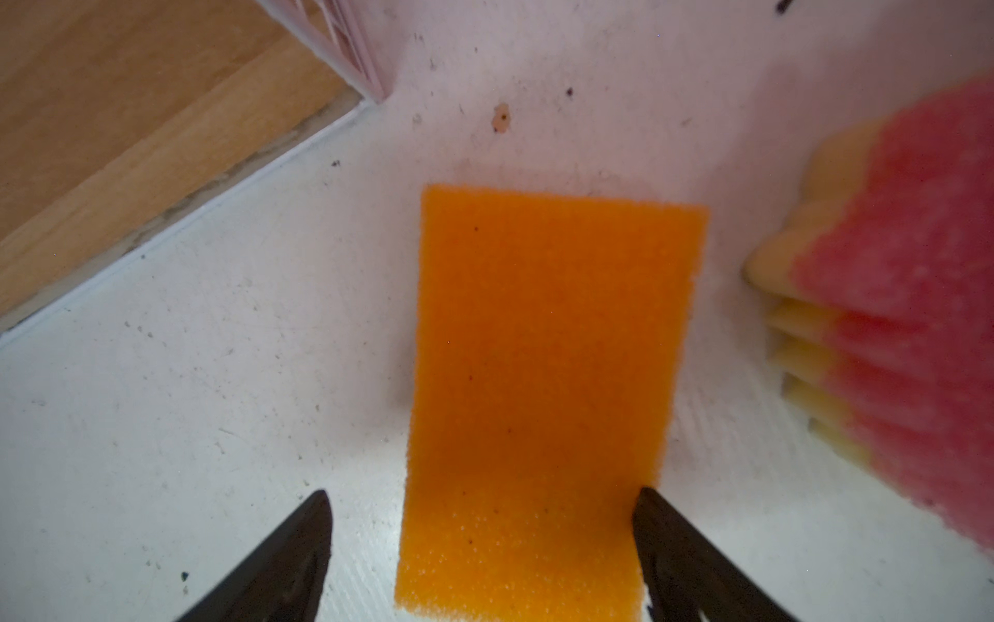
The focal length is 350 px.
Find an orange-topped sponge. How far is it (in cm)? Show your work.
Location: (554, 303)
Endpoints: (414, 399), (669, 419)
Size in pixels = sqrt((669 - 414)^2 + (419 - 399)^2) = 256 px
Actual size: about 7.1 cm
Distance = focal length * actual size / size in pixels = 350 * 7.1 / 256 = 9.7 cm
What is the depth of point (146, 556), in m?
0.154
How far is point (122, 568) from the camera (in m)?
0.157
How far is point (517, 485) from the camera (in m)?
0.098
